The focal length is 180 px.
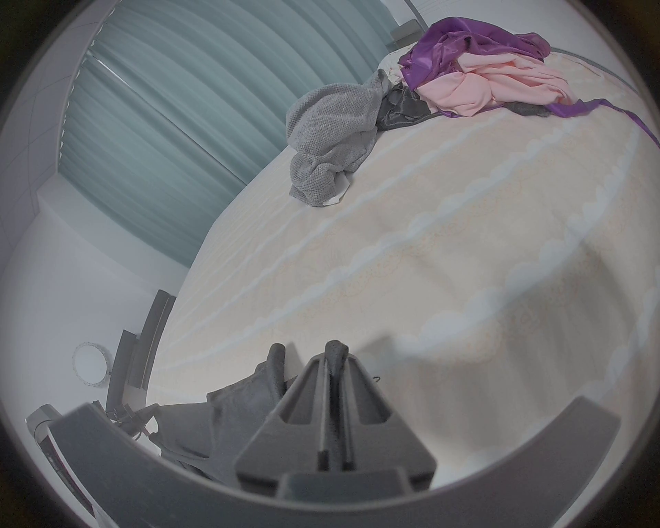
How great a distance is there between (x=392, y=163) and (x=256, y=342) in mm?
263

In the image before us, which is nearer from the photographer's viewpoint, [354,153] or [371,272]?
[371,272]

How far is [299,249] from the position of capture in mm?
217

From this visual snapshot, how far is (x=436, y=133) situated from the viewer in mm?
172

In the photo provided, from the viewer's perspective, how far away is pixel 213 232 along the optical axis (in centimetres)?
92.6

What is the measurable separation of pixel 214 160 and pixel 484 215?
67.83 inches

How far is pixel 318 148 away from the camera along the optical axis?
0.208 metres

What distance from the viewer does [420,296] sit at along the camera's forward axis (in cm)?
10.4

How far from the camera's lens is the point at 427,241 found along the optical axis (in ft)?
0.391

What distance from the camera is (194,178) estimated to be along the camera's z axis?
1.257m

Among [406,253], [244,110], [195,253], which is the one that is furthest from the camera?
[195,253]

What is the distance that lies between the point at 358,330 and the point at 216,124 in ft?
5.391

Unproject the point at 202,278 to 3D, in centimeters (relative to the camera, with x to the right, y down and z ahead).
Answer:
(-42.1, 4.9, 51.1)

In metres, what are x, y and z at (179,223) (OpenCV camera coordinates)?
(-1.664, -0.447, 1.581)

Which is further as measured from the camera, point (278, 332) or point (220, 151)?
point (220, 151)

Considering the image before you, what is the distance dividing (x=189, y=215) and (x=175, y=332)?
159.3cm

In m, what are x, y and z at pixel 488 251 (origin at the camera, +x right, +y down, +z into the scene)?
(0.099, -0.008, 0.087)

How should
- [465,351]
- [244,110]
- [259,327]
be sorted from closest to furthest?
[465,351]
[259,327]
[244,110]

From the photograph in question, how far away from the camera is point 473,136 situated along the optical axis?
0.132 meters

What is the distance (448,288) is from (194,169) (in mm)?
1863

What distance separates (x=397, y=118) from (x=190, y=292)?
0.796 meters

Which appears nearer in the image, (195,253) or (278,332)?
(278,332)

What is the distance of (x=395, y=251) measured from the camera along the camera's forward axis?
132 mm
